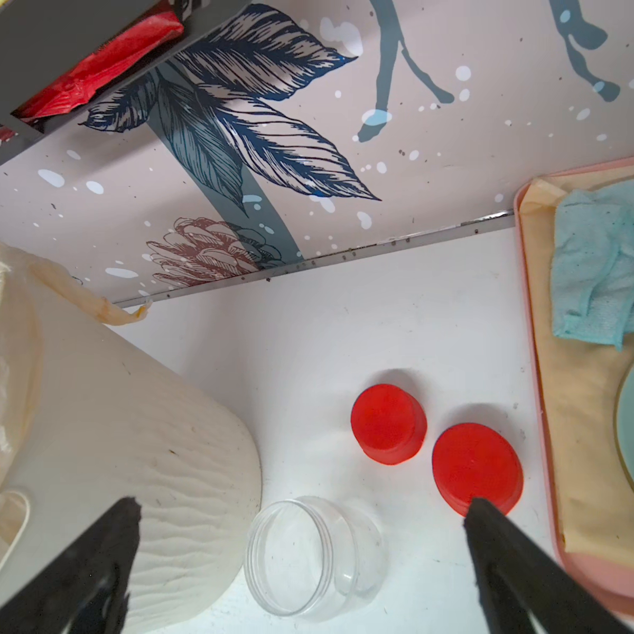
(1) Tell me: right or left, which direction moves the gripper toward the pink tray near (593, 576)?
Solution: right
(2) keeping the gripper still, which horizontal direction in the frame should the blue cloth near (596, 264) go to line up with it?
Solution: left
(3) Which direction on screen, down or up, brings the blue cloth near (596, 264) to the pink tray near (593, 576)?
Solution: down
